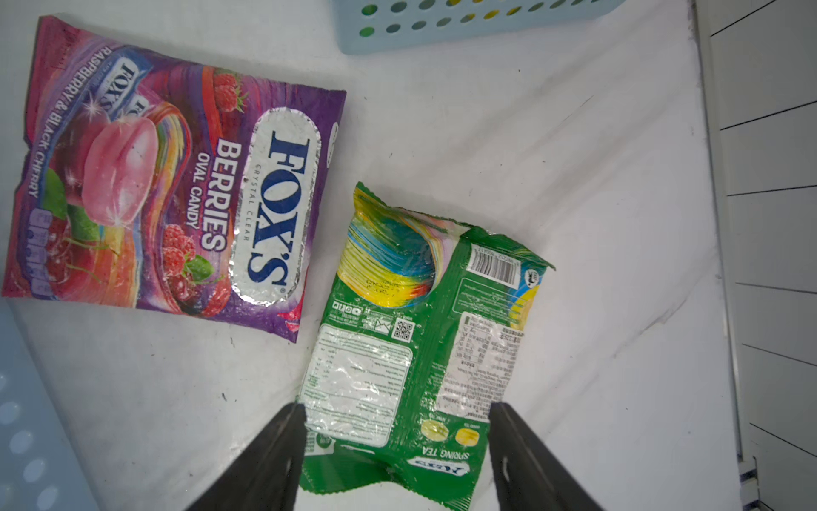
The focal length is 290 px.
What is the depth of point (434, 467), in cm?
18.1
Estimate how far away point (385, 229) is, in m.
0.166
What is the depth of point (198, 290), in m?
0.147
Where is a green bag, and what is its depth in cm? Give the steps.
Pixel: (419, 309)
Opposite edges: (319, 331), (502, 397)
Size in pixels = sqrt((502 - 319)^2 + (397 - 331)^2) = 195 px
Actual size: about 12.4 cm
Distance = focal length * actual size / size in pixels = 290 * 12.4 / 195 = 18.4 cm
